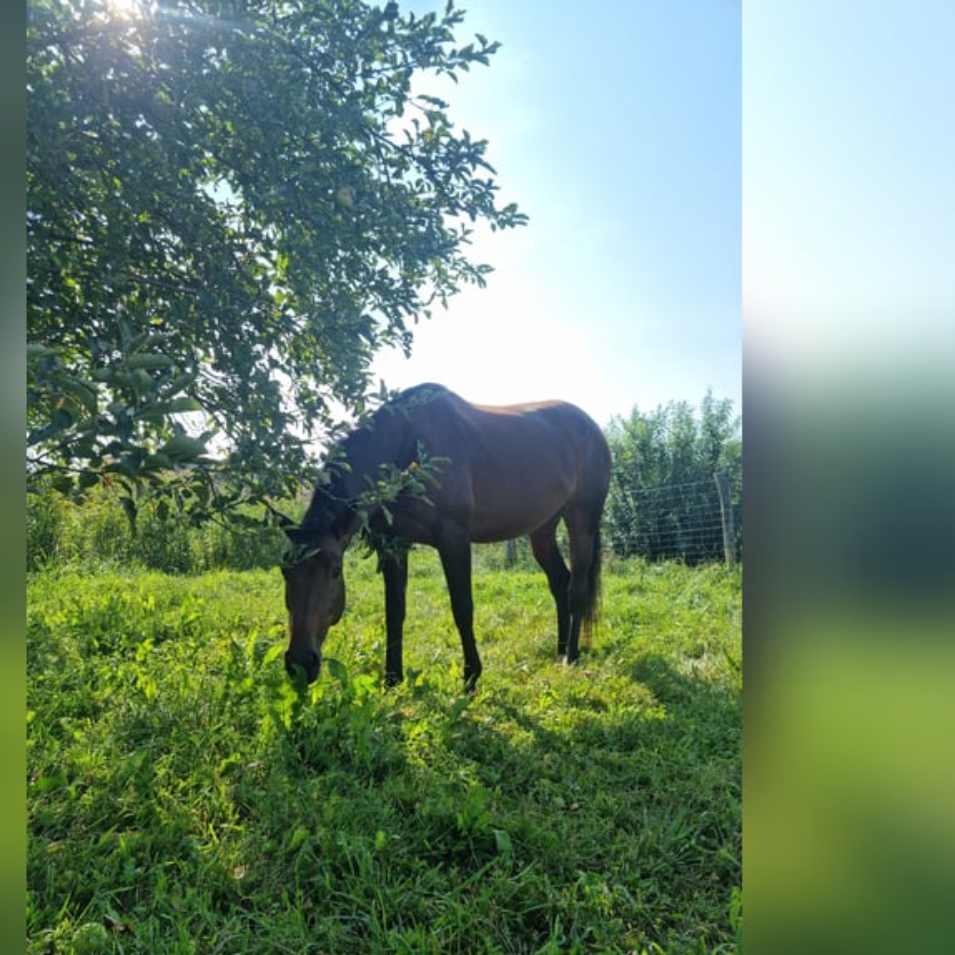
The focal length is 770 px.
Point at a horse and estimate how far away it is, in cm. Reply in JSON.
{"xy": [451, 516], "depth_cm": 407.6}
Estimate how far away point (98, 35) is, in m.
2.172
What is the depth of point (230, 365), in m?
2.560
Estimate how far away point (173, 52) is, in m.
2.270
